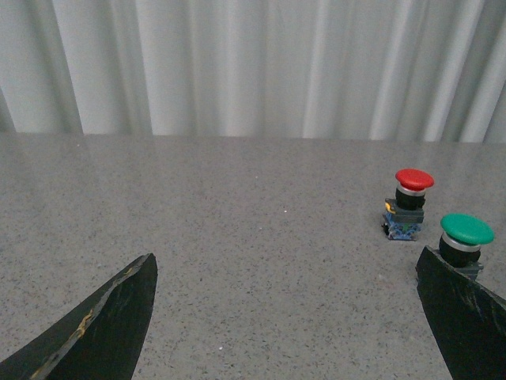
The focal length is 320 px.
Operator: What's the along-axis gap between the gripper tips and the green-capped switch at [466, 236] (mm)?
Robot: 123
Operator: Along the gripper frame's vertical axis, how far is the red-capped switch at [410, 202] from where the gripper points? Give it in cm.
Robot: 10.7 down
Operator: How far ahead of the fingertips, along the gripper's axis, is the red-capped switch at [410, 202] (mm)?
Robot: 212
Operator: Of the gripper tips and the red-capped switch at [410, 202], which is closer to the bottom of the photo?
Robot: the gripper tips
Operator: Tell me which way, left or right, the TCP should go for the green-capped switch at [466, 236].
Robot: right
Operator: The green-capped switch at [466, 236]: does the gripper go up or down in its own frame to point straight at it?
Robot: down
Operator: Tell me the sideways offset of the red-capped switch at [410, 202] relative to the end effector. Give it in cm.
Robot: 16.2 right
